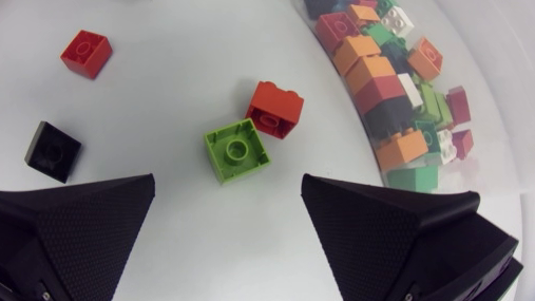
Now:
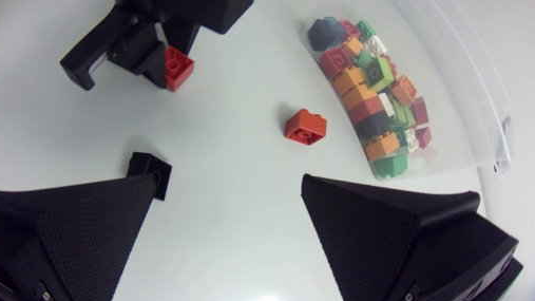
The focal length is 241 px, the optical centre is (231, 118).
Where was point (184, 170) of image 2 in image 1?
[100, 153]
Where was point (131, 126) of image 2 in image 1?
[63, 98]
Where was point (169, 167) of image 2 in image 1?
[78, 145]
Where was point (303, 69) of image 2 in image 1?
[292, 40]
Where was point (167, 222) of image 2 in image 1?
hidden
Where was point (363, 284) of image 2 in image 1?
on the gripper
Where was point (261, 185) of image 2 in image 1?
[195, 188]
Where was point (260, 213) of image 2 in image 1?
[187, 228]
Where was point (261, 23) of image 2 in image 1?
out of view
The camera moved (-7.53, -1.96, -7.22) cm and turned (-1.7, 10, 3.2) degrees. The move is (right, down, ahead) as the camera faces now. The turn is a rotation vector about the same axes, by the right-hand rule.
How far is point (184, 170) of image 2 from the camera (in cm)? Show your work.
Same point in image 1: (100, 153)
Lens distortion: too large to triangulate
Depth by eye ~ 20.8 cm
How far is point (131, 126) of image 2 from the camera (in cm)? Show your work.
Same point in image 1: (63, 98)
Lens distortion: too large to triangulate
Depth by eye ~ 21.1 cm
